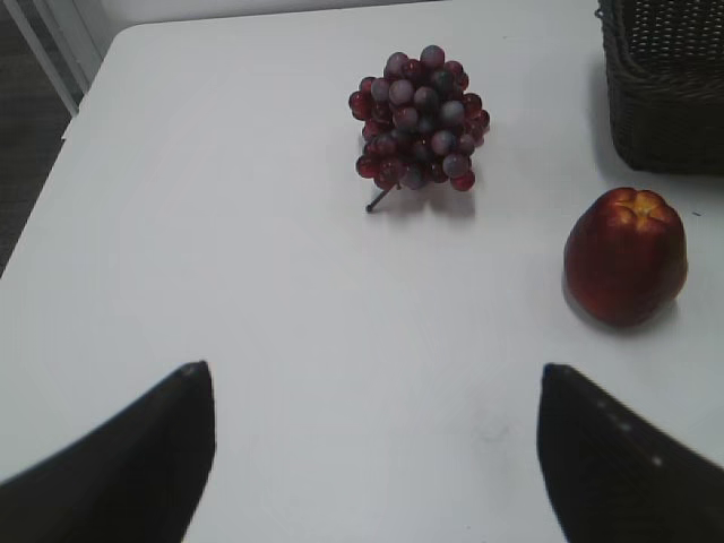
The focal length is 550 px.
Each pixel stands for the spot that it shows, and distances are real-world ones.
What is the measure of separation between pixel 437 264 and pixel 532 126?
174 mm

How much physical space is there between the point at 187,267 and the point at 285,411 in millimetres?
138

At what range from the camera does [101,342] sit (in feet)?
1.221

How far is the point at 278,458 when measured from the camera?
1.045 feet

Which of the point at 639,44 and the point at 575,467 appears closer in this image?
the point at 575,467

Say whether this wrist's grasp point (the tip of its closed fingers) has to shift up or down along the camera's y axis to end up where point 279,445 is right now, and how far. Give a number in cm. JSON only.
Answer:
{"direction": "down", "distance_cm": 8.0}

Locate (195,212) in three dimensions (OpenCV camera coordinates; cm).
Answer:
(-13.2, -3.2, 44.2)

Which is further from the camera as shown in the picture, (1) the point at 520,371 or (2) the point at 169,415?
(1) the point at 520,371

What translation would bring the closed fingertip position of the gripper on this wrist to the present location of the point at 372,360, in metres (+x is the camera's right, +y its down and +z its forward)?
(0.005, 0.037, 0.234)

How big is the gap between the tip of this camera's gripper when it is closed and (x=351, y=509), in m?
0.209

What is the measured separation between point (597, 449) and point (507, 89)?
0.475 m

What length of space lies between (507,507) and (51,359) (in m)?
0.295

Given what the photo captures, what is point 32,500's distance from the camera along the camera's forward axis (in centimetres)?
6.9

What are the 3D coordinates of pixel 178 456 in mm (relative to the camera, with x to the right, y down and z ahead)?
(-33, 36, 101)

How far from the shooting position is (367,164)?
0.396 m

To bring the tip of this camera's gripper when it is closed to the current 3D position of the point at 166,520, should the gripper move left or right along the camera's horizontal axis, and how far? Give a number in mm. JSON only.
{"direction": "left", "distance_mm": 36}

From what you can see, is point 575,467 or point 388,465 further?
point 388,465

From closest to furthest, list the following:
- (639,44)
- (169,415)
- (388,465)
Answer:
(169,415), (388,465), (639,44)

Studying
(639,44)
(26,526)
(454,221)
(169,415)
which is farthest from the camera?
(639,44)

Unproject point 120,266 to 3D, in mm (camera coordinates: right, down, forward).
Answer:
(-178, 10, 412)

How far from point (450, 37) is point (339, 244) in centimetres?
29.2

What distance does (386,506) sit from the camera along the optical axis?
0.986 ft

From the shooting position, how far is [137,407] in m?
0.096

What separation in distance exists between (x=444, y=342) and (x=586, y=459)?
10.42 inches

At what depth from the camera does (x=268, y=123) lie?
1.659 feet

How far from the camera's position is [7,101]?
5.448 ft

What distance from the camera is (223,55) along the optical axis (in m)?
0.578
